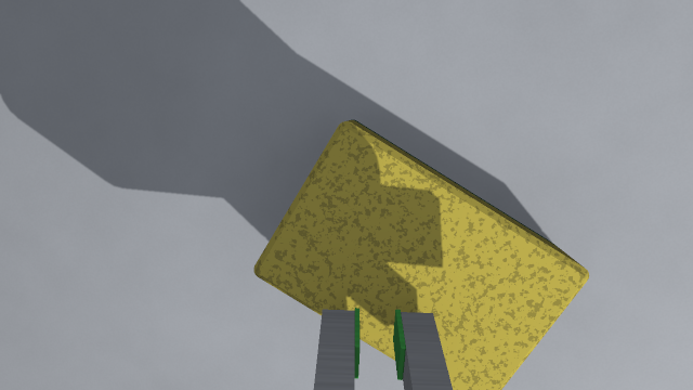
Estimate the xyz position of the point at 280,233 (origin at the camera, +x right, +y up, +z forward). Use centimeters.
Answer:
(-2.1, -1.2, 14.6)

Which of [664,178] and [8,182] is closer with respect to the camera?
[664,178]

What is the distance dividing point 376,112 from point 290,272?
0.217 ft

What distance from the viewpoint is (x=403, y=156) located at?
14.0 cm

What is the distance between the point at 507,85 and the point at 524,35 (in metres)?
0.018

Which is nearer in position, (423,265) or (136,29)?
(423,265)

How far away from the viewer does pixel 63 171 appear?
18.2cm

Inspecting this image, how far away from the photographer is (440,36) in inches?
6.33

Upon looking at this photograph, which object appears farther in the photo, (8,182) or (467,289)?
(8,182)

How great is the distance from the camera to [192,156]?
0.176 meters

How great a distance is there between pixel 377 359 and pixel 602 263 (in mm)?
95

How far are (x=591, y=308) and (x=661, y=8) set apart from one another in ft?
0.360

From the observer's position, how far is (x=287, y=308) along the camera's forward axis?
7.27 inches

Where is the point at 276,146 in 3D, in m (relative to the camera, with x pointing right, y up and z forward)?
(-0.027, 0.018, 0.173)

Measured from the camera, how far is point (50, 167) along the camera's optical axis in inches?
7.17

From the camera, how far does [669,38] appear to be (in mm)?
155

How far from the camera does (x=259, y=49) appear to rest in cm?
16.7

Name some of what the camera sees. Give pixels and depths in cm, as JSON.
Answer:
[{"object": "sponge", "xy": [418, 258], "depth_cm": 14.4}]
